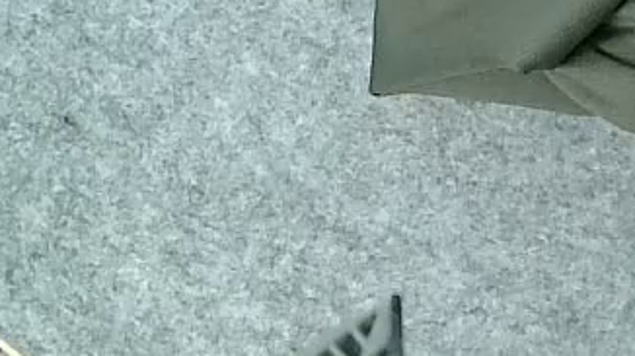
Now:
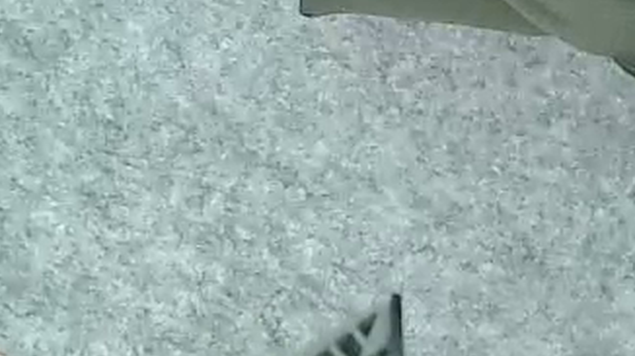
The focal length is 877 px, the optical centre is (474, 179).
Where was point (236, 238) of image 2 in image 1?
[302, 296]
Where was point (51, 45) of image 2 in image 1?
[146, 118]
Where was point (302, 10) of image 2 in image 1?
[372, 90]
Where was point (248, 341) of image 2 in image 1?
out of view
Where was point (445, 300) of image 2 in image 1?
out of view
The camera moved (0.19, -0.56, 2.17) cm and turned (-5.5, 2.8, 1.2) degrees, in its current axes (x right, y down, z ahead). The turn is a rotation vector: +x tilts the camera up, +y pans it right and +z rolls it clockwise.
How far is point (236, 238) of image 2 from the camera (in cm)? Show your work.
Same point in image 1: (302, 296)
Lens distortion: small
With the camera's turn undone = (302, 296) rotated by (5.5, -2.8, -1.2) degrees = (260, 216)
Shift in x = 260 - 236 = 24 px
Pixels from centre = 260 - 474 = -214 px
Depth = (focal length * move right - pixels from centre * move ahead) / shift = (877 * 0.19 - (-214) * 2.17) / 24 = (166.63 - (-464.38)) / 24 = 631.01 / 24 = 26.3 cm
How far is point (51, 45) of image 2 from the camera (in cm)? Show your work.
Same point in image 1: (146, 118)
Lens distortion: small
With the camera's turn undone = (146, 118) rotated by (5.5, -2.8, -1.2) degrees = (90, 38)
Shift in x = 90 - 51 = 39 px
Pixels from centre = 90 - 474 = -384 px
Depth = (focal length * move right - pixels from centre * move ahead) / shift = (877 * 0.19 - (-384) * 2.17) / 39 = (166.63 - (-833.28)) / 39 = 999.91 / 39 = 25.6 cm
